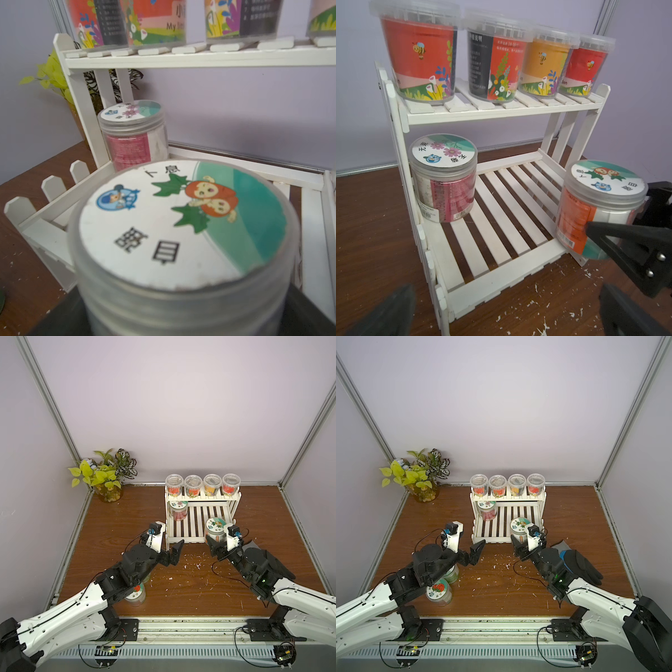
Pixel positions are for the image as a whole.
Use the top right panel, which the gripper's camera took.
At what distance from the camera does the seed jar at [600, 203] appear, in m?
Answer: 0.192 metres
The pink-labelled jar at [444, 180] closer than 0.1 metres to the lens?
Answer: Nope
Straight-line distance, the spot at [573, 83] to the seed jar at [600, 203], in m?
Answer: 0.161 metres
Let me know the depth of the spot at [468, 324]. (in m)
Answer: 0.274 metres
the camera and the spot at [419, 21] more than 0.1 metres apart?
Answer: Yep
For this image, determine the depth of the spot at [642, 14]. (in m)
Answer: 0.605 metres
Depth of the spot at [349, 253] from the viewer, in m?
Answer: 0.329 metres
